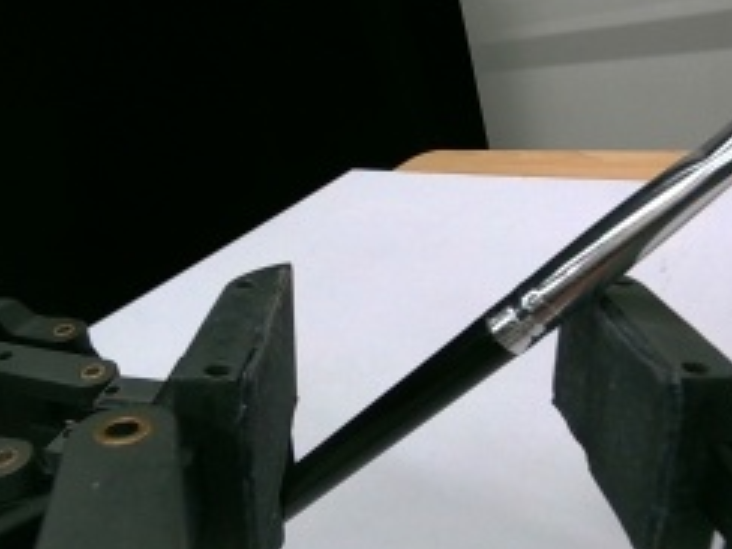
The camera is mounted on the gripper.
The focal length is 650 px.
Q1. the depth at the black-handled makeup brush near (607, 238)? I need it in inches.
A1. 3.0 inches

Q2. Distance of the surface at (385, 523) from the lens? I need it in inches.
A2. 9.3 inches

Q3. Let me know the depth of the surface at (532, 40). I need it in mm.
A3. 1578 millimetres

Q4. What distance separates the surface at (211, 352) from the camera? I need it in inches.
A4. 3.2 inches

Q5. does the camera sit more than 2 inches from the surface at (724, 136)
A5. Yep

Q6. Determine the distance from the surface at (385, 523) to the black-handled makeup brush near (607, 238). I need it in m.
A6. 0.188 metres

